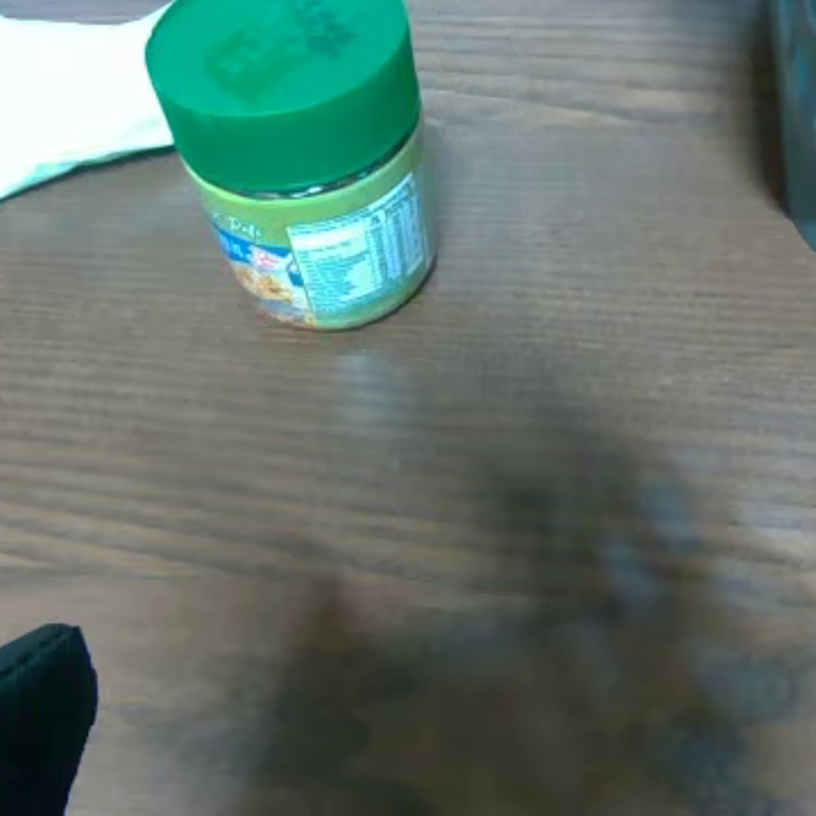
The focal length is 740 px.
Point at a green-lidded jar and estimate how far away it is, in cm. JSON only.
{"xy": [284, 75], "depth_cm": 17.5}
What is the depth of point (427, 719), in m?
0.175
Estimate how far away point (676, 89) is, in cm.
28.6
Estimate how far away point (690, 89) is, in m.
0.286
